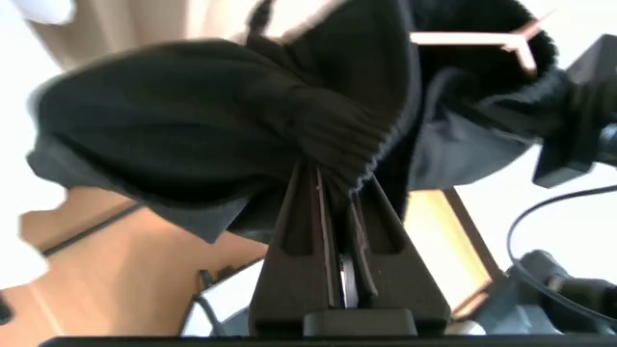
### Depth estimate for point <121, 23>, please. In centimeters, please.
~67.8 cm

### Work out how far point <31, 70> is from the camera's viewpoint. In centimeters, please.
~49.0 cm

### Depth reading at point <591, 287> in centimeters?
~41.7 cm

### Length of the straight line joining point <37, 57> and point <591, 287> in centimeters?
~88.3 cm

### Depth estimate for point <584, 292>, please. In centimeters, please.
~41.9 cm

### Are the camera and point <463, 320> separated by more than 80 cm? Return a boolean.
false

